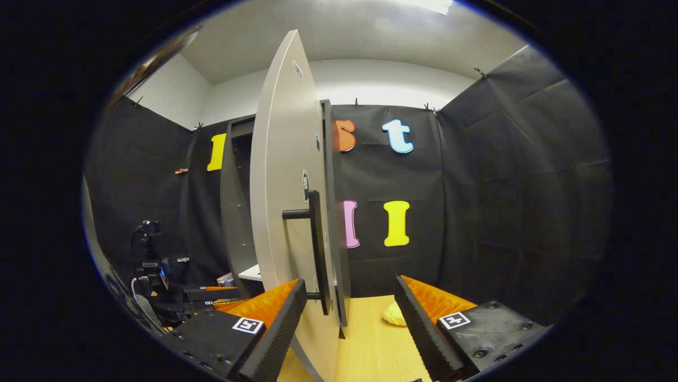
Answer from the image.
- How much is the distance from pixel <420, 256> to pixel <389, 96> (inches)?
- 55.2 in
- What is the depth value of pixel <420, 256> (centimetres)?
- 100.0 cm
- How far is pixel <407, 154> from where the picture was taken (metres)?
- 1.068 m
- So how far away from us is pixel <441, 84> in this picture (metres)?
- 1.298 m
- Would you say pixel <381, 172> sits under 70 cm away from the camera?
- no
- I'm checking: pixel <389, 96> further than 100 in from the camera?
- no
